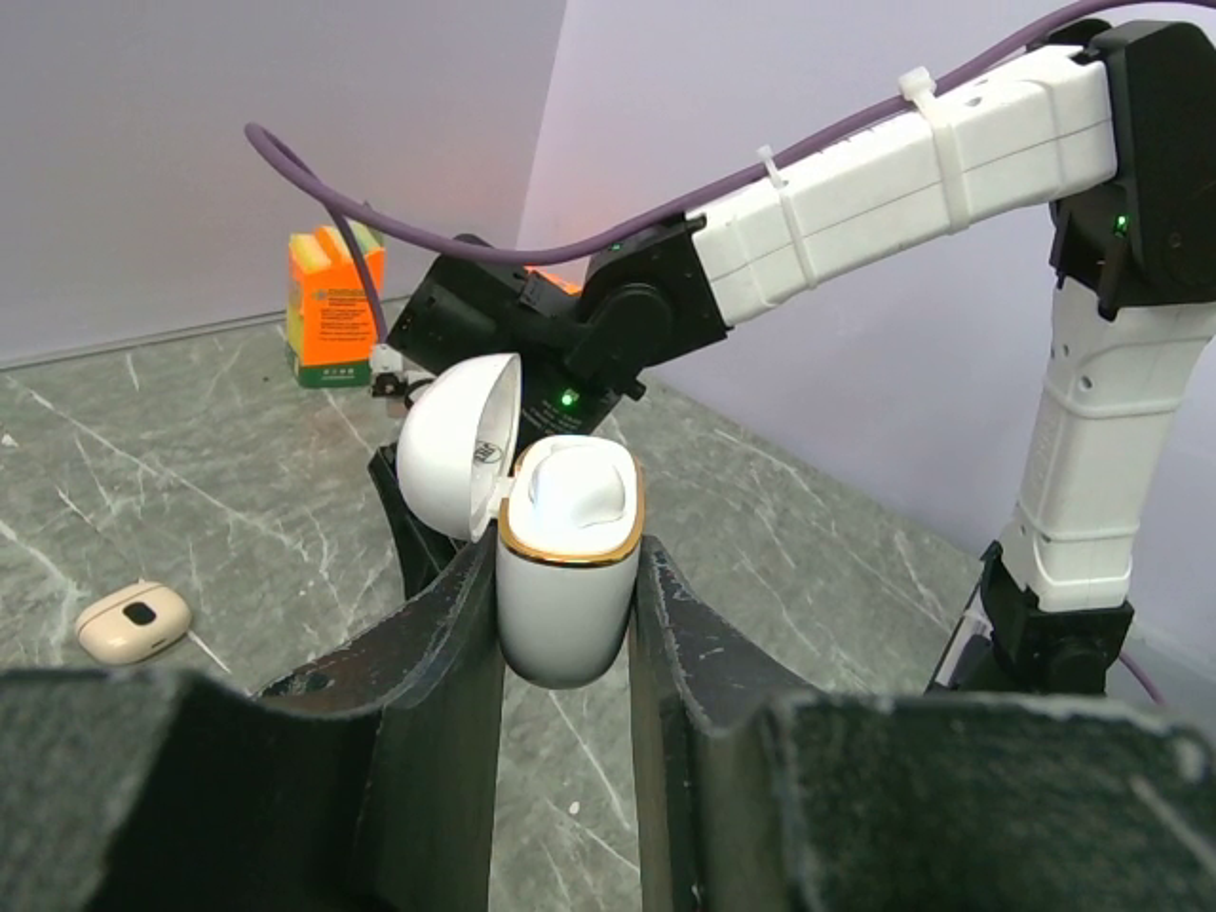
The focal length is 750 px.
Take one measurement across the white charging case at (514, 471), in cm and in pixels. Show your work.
Real size ≈ 5.8 cm
Opposite edges: (449, 369), (623, 641)
Apparent size = sqrt((623 - 449)^2 + (641 - 369)^2) = 323 px
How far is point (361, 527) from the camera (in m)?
0.561
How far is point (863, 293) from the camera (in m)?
0.783
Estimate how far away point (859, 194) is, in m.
0.327
